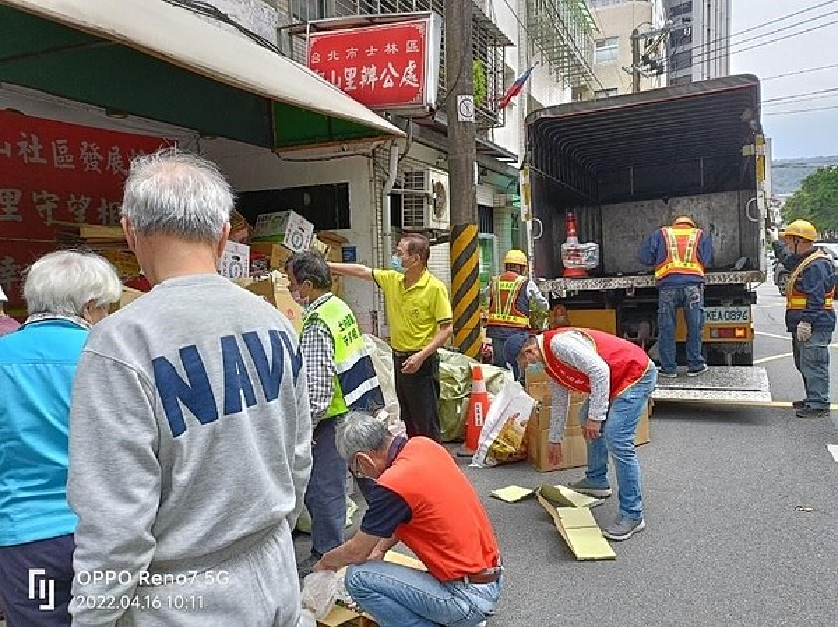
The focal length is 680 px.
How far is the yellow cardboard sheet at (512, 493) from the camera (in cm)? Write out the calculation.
Endpoints: (494, 498), (532, 488)
True size ≈ 26.6 cm
Apparent size = √((532 − 494)² + (498 − 488)²) = 39 px
Distance = focal length × true size / apparent size = 680 × 26.6 / 39 = 463.8 cm
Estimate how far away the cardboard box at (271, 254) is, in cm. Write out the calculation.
Endpoints: (250, 246), (292, 252)
True size ≈ 37.2 cm
Apparent size = √((292 − 250)² + (252 − 246)²) = 42 px
Distance = focal length × true size / apparent size = 680 × 37.2 / 42 = 602.3 cm
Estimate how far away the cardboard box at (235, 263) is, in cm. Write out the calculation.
Endpoints: (233, 241), (233, 280)
True size ≈ 28.3 cm
Apparent size = 280 − 241 = 39 px
Distance = focal length × true size / apparent size = 680 × 28.3 / 39 = 493.4 cm
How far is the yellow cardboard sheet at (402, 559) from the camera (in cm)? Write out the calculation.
Endpoints: (384, 557), (427, 569)
True size ≈ 20.3 cm
Apparent size = √((427 − 384)² + (569 − 557)²) = 45 px
Distance = focal length × true size / apparent size = 680 × 20.3 / 45 = 306.8 cm
